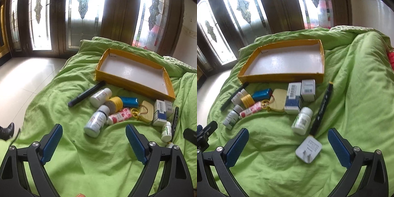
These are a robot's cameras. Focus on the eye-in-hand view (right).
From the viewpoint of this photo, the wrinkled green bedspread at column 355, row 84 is 0.17 metres away.
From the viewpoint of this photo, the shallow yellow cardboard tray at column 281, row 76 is 0.27 metres away.
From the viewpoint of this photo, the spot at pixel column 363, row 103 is 0.13 metres away.
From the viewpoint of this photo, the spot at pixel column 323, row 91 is 0.25 metres away.
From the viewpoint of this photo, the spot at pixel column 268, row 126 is 0.21 metres away.
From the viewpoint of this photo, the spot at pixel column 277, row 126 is 0.21 metres away.
